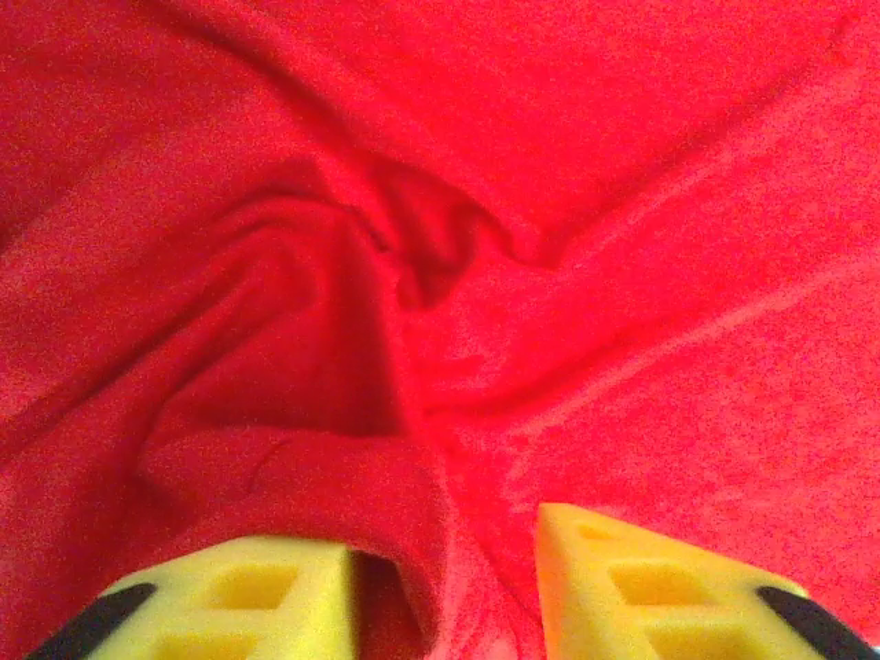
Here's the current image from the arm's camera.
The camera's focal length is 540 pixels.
> What's the distance from the claw tips to the red cloth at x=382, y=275? Answer in a sentence.
It measures 0.083 meters.
